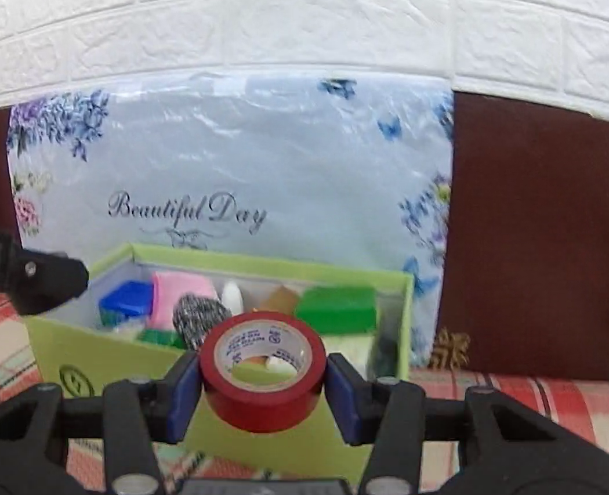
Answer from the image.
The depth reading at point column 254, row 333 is 13.7 cm.
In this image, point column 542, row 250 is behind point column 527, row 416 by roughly 25.0 cm.
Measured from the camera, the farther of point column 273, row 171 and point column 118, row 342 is point column 273, row 171.
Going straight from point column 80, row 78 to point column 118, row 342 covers 31.7 cm.
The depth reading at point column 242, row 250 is 39.0 cm.
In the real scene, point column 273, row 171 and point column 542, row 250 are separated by 24.0 cm, point to point.
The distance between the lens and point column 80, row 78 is 40.1 cm.
